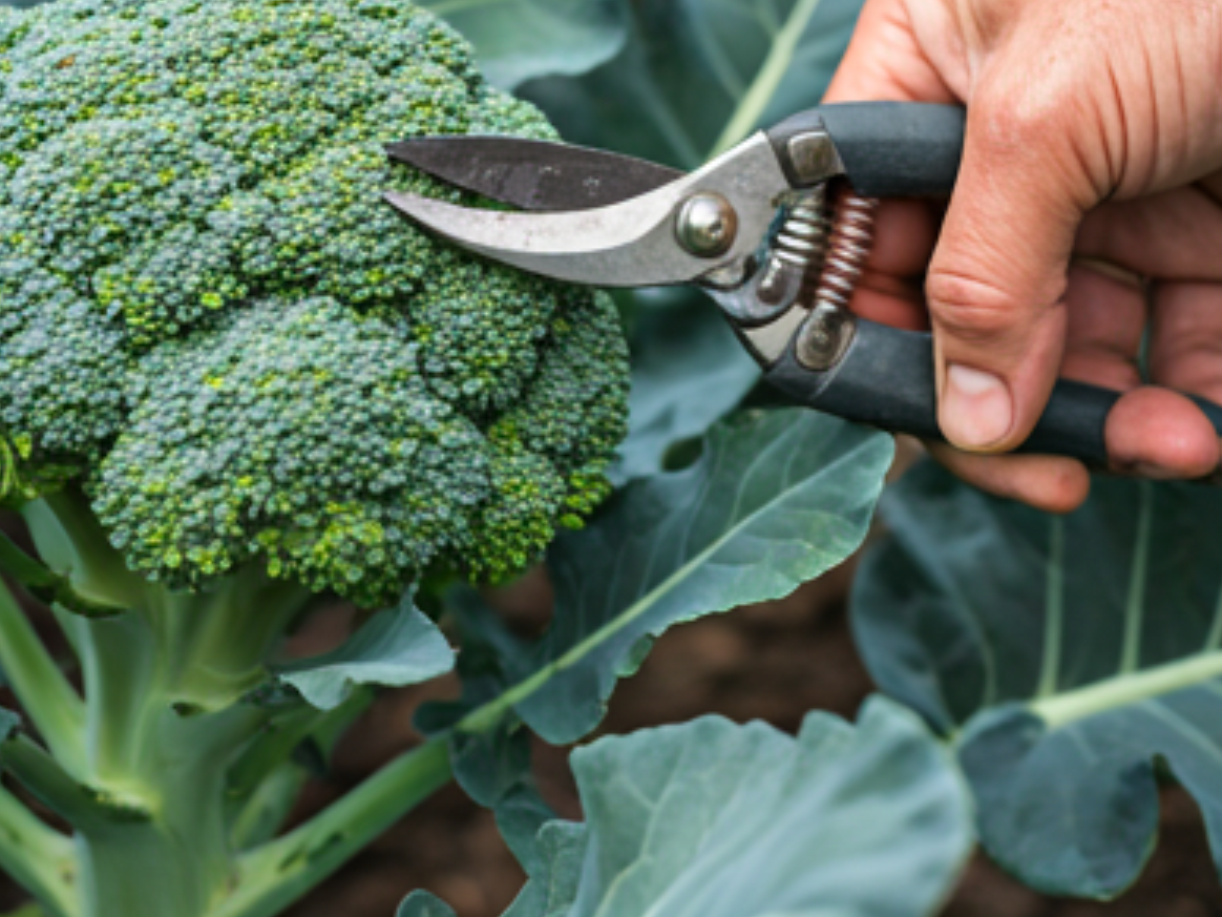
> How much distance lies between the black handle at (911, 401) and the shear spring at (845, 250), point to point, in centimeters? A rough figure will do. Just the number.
4
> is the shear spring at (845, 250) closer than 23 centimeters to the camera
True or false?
False
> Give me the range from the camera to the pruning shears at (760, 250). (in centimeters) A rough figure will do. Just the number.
51
